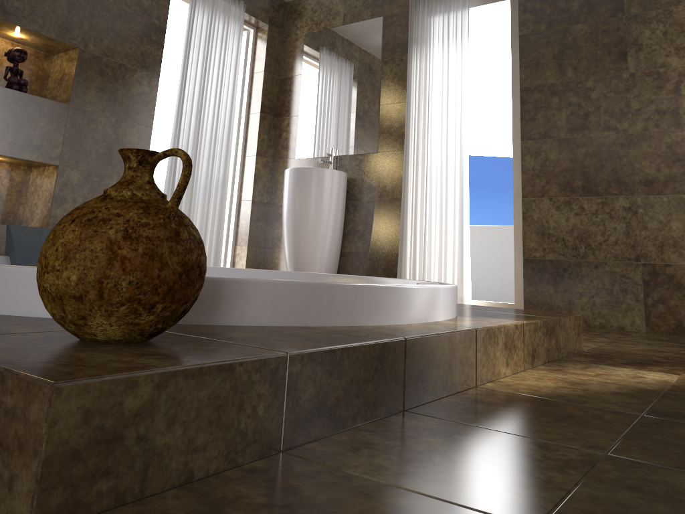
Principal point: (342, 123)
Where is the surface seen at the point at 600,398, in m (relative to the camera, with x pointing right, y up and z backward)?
(0.55, -0.59, -1.24)

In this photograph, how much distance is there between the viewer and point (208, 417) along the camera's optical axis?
0.67m

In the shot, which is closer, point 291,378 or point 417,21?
point 291,378

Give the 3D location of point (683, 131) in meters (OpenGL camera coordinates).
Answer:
(1.84, -0.04, -3.12)

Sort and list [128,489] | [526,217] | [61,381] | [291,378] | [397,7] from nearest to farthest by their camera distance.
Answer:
[61,381] → [128,489] → [291,378] → [526,217] → [397,7]

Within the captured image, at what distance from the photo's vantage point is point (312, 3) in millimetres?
4949

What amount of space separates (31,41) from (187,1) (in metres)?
1.38

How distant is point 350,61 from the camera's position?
4555mm

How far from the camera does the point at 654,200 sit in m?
3.13

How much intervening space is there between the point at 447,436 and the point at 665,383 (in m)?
0.92

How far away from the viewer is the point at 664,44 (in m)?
3.28

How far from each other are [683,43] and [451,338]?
2769 millimetres

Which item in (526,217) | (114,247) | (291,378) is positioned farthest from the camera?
(526,217)

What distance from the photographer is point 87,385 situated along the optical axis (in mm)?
554

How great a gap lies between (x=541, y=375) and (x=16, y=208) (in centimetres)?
305

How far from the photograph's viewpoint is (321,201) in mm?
3958

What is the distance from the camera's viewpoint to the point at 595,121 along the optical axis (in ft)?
11.2

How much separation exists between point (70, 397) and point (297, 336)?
0.48m

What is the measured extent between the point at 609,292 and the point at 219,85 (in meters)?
2.91

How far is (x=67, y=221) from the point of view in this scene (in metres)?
0.78

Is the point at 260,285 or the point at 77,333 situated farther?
the point at 260,285

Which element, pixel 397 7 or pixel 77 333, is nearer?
pixel 77 333

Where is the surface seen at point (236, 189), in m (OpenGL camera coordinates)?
(-0.85, -0.52, -4.63)
